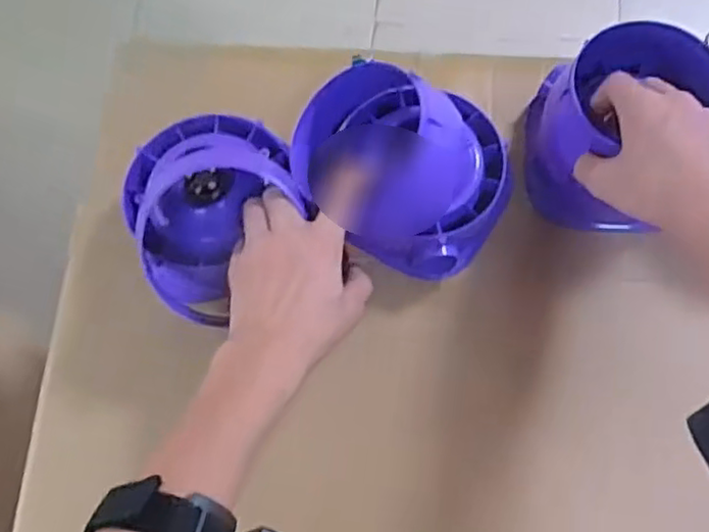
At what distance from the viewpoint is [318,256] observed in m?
0.430

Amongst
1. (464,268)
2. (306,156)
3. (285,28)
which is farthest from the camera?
(285,28)

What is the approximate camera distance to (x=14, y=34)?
163.4cm

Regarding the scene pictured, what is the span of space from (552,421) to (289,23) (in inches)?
41.07

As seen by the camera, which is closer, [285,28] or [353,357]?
[353,357]

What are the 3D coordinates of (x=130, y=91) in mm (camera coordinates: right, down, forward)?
(-203, -159, 635)

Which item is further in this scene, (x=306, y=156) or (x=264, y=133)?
(x=264, y=133)

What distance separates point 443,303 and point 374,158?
124 mm

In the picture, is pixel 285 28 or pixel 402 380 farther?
pixel 285 28

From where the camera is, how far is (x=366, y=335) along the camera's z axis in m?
0.511

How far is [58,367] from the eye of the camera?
51.9 centimetres

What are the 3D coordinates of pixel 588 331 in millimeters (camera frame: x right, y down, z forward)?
(175, 49, 494)

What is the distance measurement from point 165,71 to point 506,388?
17.06 inches

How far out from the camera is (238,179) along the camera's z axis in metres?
0.487

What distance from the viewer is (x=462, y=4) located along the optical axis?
1.290 meters

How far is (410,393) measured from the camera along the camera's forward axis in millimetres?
505

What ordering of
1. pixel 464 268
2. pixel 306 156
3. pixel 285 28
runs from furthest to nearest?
pixel 285 28
pixel 464 268
pixel 306 156

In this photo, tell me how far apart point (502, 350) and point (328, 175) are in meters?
0.186

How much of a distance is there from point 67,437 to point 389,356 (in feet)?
0.805

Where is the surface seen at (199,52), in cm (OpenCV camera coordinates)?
(-14.9, -20.8, 67.7)

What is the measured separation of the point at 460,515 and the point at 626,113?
30.3 cm

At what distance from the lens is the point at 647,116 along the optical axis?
1.329ft

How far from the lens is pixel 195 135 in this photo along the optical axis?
0.529m
